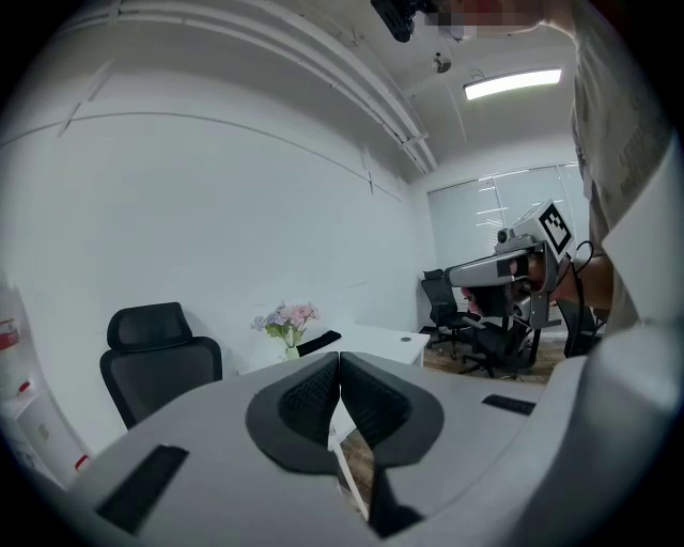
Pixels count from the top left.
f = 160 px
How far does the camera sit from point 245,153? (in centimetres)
It's 73.7 centimetres away.
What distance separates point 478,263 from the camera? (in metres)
Point 478,263 sits about 0.154 metres away.
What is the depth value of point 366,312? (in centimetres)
The depth is 140.8 centimetres.
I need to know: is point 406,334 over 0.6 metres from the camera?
yep
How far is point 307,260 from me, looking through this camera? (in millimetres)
1020 millimetres or so.
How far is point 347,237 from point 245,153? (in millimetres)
The distance is about 945 millimetres.
